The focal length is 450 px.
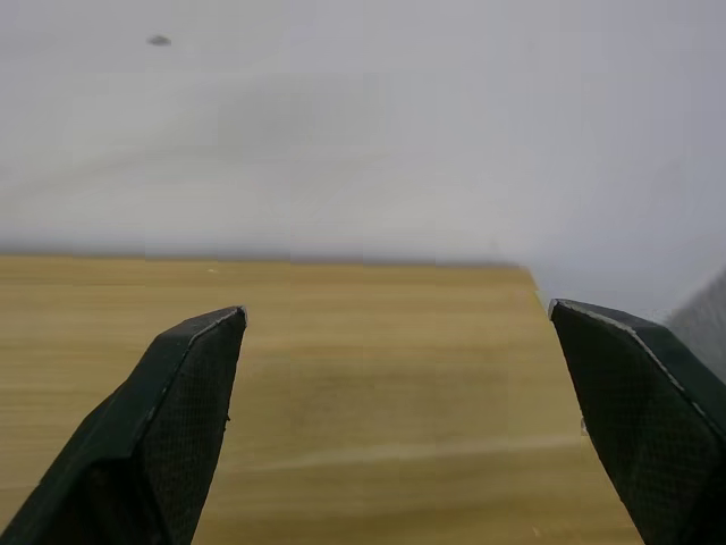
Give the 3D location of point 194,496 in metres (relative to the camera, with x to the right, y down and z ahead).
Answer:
(-0.027, 0.037, 0.071)

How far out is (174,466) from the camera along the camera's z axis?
0.065m

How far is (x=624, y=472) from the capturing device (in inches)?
2.89

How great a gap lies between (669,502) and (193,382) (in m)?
0.075

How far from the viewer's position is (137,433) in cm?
5.8

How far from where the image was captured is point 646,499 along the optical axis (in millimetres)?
68

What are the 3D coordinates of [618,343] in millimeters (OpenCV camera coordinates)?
(44, 12, 75)

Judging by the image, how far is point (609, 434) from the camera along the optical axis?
7.7cm

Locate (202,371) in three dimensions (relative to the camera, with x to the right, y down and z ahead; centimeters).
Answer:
(-2.8, 1.7, 7.6)

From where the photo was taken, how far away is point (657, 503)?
6.6 cm

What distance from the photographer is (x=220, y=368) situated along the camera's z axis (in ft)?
0.279

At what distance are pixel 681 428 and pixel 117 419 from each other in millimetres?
78

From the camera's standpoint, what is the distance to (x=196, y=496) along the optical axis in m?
0.072

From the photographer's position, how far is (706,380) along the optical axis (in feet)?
0.207
